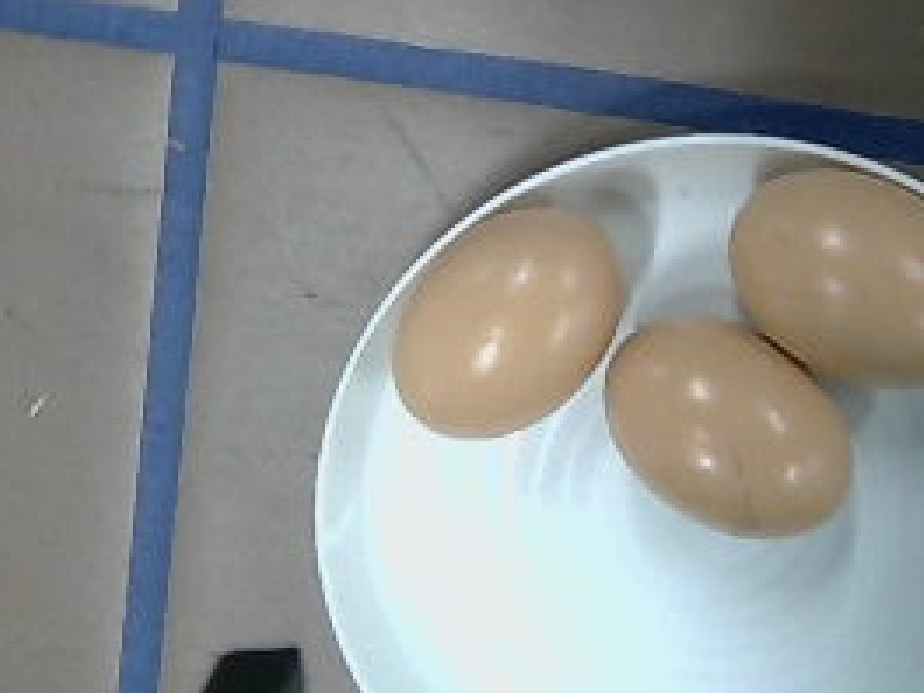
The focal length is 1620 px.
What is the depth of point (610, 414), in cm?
34.5
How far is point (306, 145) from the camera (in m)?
0.367
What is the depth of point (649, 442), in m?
0.339
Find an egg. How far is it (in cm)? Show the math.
Pixel: (512, 313)
Edge pixels: (415, 415), (601, 230)
Size in the image = √((601 - 415)² + (415 - 230)²) = 262 px
True size ≈ 5.5 cm
Depth = focal length × true size / size in the image = 1620 × 5.5 / 262 = 34.0 cm
